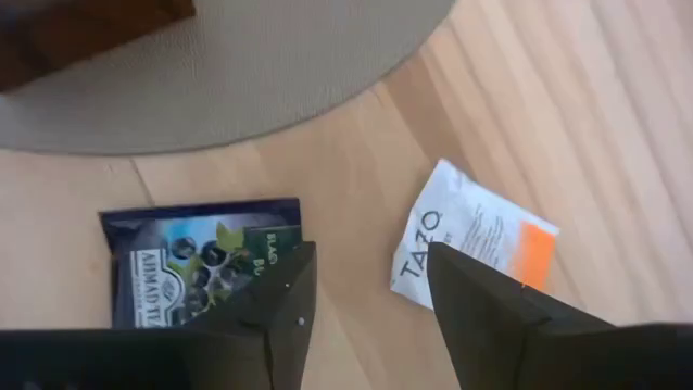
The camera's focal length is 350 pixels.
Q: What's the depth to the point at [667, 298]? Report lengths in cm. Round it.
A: Measured from the camera, the point at [667, 298] is 20 cm away.
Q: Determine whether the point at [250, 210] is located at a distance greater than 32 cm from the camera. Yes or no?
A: No.
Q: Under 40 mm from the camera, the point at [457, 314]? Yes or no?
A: No.
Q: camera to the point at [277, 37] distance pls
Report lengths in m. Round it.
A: The point at [277, 37] sits 0.16 m from the camera.
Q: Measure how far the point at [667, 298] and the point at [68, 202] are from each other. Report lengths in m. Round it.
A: The distance from the point at [667, 298] to the point at [68, 202] is 0.31 m.
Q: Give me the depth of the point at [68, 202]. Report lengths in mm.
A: The camera is separated from the point at [68, 202] by 135 mm.
